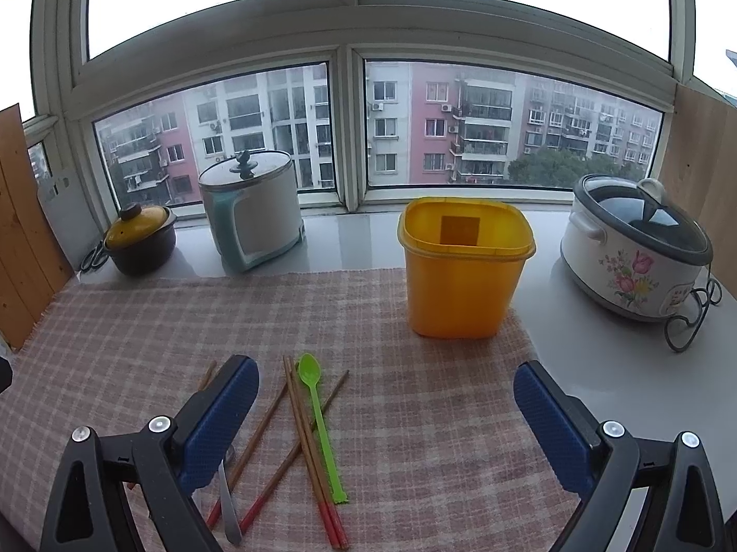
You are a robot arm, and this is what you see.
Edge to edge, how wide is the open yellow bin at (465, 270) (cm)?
roughly 12.4 cm

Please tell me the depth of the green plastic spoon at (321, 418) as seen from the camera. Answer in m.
roughly 0.294 m

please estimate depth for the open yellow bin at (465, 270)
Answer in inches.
roughly 12.1 in

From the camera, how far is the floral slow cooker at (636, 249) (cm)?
roughly 32.3 cm

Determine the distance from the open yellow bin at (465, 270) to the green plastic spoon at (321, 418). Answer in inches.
roughly 8.1 in

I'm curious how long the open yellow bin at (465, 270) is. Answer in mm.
roughly 173 mm

